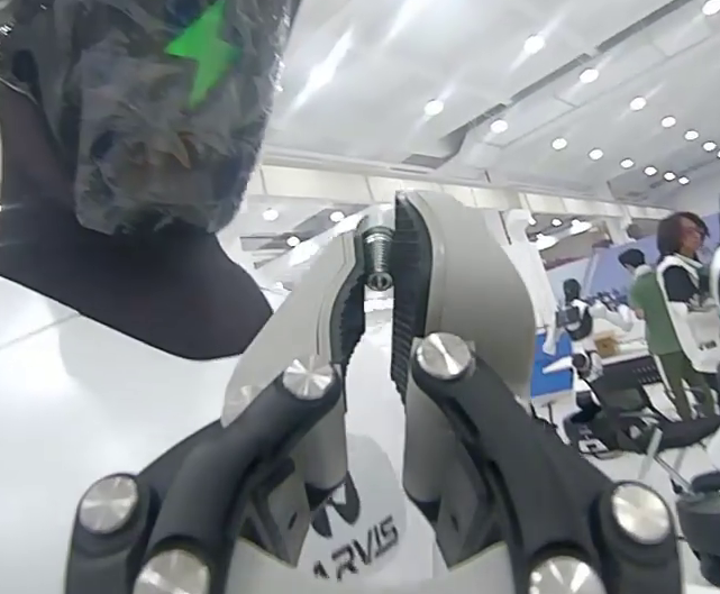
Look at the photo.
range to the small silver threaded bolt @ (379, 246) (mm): 127
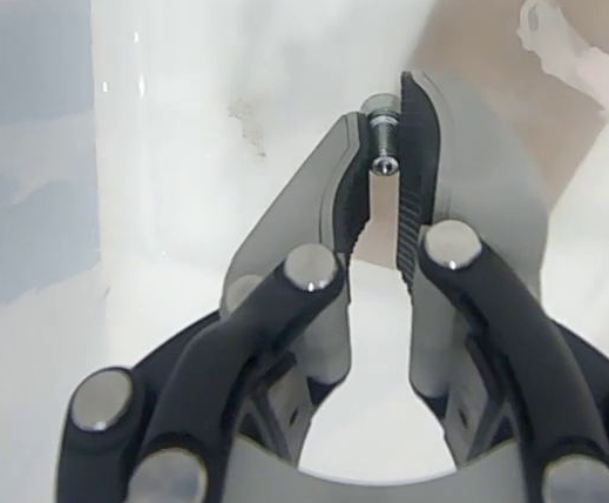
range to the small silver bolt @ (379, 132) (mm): 122
